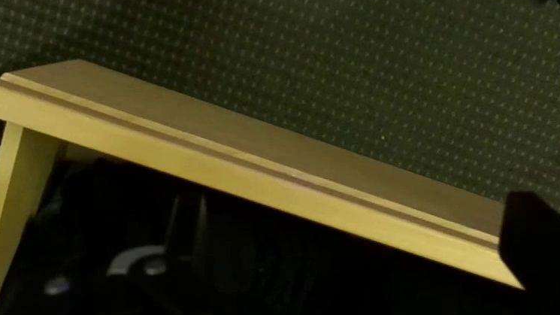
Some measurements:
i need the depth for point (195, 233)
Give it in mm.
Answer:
about 133 millimetres
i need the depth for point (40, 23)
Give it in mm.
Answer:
about 1024 millimetres
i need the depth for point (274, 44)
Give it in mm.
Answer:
about 1060 millimetres
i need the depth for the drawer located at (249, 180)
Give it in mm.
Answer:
about 360 millimetres
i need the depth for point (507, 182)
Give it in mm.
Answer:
about 1153 millimetres
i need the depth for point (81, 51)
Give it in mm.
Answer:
about 1040 millimetres
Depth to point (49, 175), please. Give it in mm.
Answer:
about 442 millimetres
